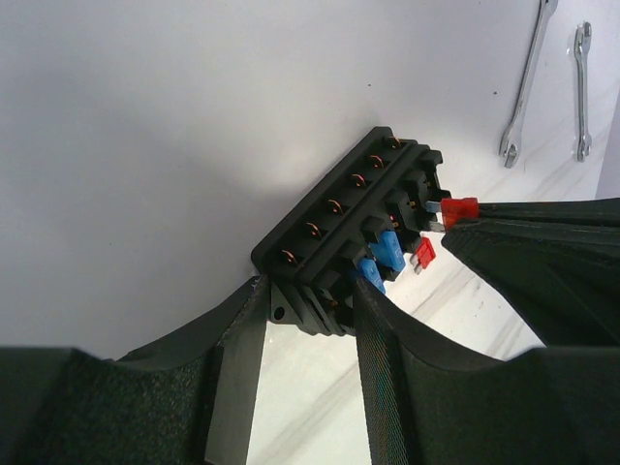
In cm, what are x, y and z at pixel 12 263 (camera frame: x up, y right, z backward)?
(-0.7, -7.6, -9.6)

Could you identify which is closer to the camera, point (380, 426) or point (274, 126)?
point (380, 426)

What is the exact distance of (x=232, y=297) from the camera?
0.114 meters

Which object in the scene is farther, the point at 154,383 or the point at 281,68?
the point at 281,68

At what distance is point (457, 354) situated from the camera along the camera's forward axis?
0.246ft

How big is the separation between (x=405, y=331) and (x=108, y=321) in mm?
89

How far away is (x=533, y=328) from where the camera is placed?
13.1 cm

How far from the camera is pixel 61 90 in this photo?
3.81 inches

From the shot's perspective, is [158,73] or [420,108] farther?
[420,108]

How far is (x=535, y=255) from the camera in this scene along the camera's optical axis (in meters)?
0.118

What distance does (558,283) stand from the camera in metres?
0.117

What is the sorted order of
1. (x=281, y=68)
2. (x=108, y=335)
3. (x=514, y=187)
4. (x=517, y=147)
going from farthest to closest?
1. (x=514, y=187)
2. (x=517, y=147)
3. (x=281, y=68)
4. (x=108, y=335)

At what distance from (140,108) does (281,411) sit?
142 millimetres

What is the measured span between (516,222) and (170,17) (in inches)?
4.98

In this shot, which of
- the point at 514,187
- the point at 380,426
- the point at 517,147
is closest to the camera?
the point at 380,426

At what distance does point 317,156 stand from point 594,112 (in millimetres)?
495

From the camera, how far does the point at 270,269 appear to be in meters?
0.144

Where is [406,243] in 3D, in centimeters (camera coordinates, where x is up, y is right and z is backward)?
(-0.4, 4.4, -17.1)

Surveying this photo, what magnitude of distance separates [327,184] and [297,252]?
0.036 metres

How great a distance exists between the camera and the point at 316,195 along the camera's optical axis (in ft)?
0.522

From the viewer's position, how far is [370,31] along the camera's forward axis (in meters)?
0.172

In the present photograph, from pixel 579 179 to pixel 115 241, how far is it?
56.8 centimetres

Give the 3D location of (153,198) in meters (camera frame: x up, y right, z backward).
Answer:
(0.011, -0.049, -0.118)
